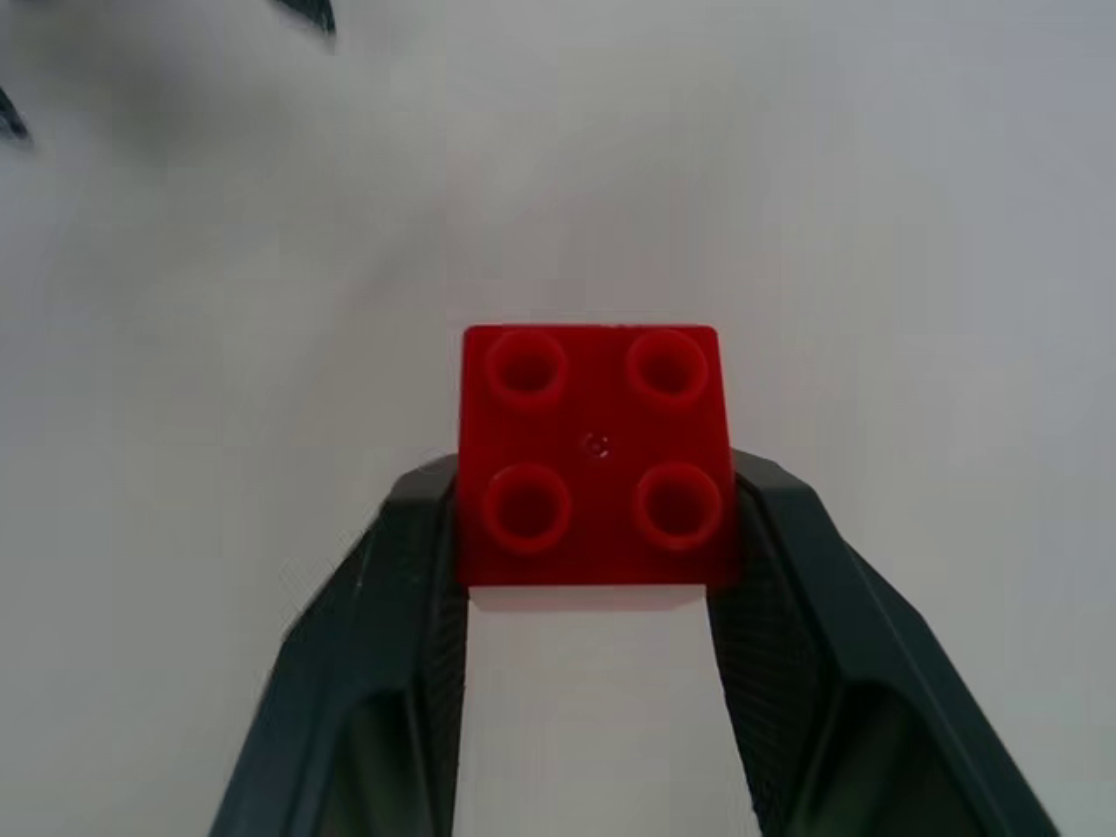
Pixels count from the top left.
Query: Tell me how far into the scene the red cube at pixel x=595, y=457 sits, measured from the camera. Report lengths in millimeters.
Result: 79 millimeters
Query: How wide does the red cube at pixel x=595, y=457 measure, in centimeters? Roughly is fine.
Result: 3 centimeters
